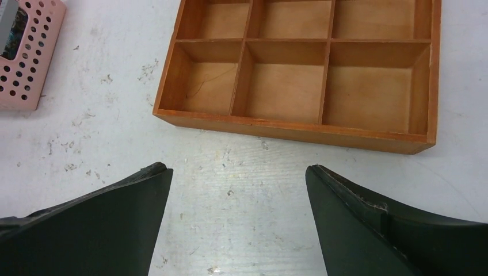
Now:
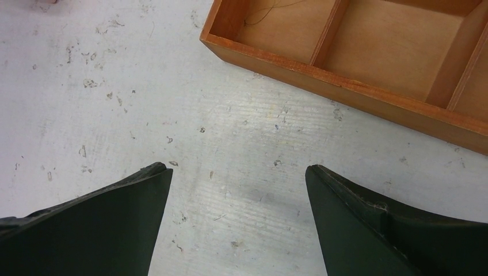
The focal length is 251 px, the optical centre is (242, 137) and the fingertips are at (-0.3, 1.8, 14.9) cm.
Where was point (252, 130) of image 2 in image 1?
[206, 172]
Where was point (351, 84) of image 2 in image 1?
[258, 122]
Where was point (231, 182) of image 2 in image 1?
[198, 218]
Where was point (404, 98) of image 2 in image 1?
[292, 122]
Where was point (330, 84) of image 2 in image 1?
[245, 124]
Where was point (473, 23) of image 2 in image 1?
[326, 68]
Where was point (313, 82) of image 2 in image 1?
[237, 126]
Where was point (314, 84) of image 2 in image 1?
[238, 127]
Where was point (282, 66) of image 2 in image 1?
[212, 120]
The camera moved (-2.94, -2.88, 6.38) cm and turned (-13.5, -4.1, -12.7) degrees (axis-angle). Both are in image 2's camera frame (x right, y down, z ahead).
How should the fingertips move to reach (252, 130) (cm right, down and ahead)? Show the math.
Same point in image 1: (206, 172)
Lens distortion: small
With the camera's turn undone = (206, 172) rotated by (13.5, 4.1, 12.7) degrees = (224, 106)
Shift in x = 224 - 252 = -28 px
Pixels from centre = 224 - 242 = -18 px
Depth = (focal length × move right - pixels from centre × move ahead) / shift = (251 × (-2.94) - (-18) × 6.38) / (-28) = (-737.94 - (-114.84)) / (-28) = -623.1 / (-28) = 22.3 cm
Right of the camera = (x - centre x) × depth / focal length = (252 - 242) × 22.3 / 251 = 0.9 cm
Down from the camera = (y - centre y) × depth / focal length = (130 - 137) × 22.3 / 251 = -0.6 cm
Offset = (right, down, depth) - fingertips = (0.9, -0.6, 22.3) - (-0.3, 1.8, 14.9) = (1.2, -2.4, 7.4) cm
Between the fingers? no
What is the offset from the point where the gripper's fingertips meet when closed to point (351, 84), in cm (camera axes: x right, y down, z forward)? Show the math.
Same point in image 1: (258, 122)
Lens distortion: small
With the camera's turn undone = (258, 122) rotated by (13.5, 4.1, 12.7) degrees = (287, 67)
Shift in x = 287 - 351 = -64 px
Pixels from centre = 287 - 242 = 45 px
Depth = (focal length × move right - pixels from centre × move ahead) / shift = (251 × (-2.94) - 45 × 6.38) / (-64) = (-737.94 - 287.1) / (-64) = -1025.04 / (-64) = 16.0 cm
Right of the camera = (x - centre x) × depth / focal length = (351 - 242) × 16.0 / 251 = 6.9 cm
Down from the camera = (y - centre y) × depth / focal length = (84 - 137) × 16.0 / 251 = -3.4 cm
Offset = (right, down, depth) - fingertips = (6.9, -3.4, 16.0) - (-0.3, 1.8, 14.9) = (7.2, -5.2, 1.1) cm
Between the fingers? no
